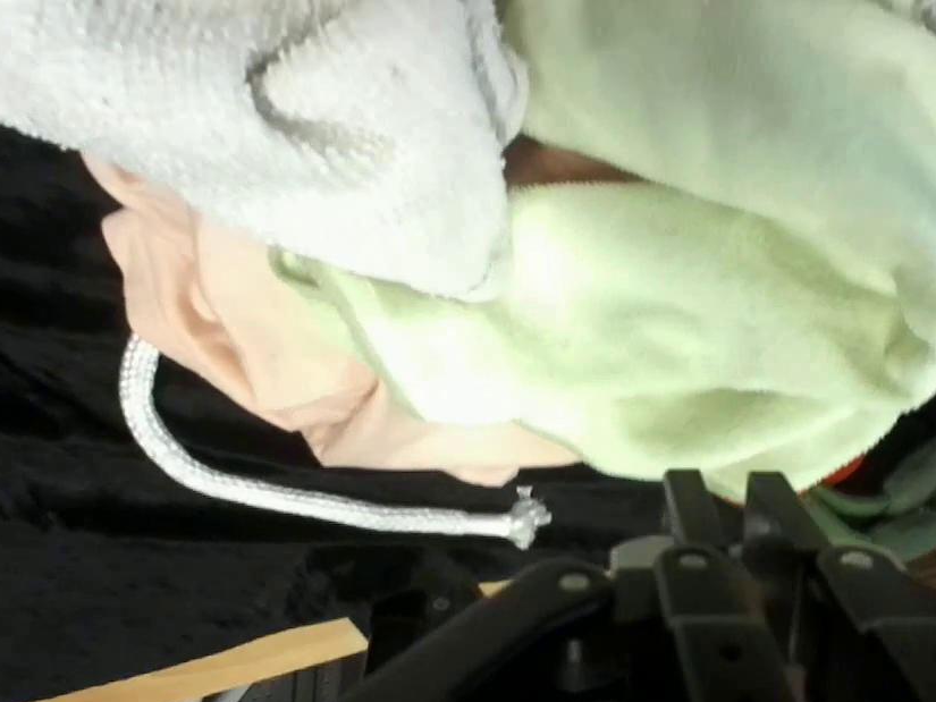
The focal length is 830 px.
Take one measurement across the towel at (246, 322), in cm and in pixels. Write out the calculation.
Real size ≈ 19.1 cm
Endpoints: (104, 225), (486, 485)
Apparent size = √((486 − 104)² + (485 − 225)²) = 462 px
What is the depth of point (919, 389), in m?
0.283
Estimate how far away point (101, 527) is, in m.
0.436
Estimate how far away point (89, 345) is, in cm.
37.2
